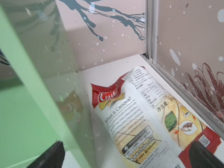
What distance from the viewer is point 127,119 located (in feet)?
0.807

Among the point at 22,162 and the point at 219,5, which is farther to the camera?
the point at 219,5

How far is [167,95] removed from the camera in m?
0.267

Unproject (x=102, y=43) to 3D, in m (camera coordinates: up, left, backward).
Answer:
(0.150, 0.032, -0.495)

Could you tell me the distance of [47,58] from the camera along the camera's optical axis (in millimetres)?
130

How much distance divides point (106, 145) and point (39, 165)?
22.2cm

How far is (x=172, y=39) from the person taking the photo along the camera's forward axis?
1.283ft

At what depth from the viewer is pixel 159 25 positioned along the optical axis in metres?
0.438

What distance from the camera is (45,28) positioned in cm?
14.7

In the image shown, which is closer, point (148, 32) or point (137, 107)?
point (137, 107)

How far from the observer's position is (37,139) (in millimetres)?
179

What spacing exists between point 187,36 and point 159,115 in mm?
229

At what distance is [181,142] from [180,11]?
0.307 metres

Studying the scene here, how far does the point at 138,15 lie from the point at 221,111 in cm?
39.5

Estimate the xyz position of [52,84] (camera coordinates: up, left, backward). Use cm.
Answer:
(0.0, 5.5, -12.9)

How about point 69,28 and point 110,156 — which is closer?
point 110,156

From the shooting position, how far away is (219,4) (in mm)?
217
